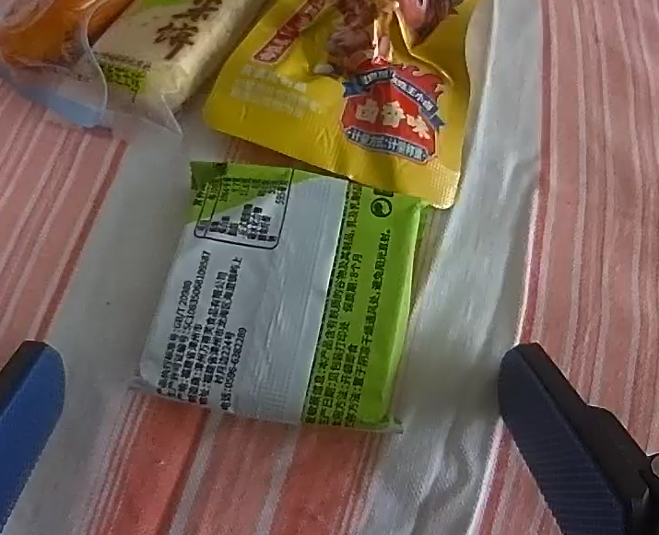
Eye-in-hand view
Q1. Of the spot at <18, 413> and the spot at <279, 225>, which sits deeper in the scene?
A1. the spot at <279, 225>

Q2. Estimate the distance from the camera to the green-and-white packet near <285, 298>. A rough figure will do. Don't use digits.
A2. eleven centimetres

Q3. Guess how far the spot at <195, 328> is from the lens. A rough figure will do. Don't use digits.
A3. eleven centimetres

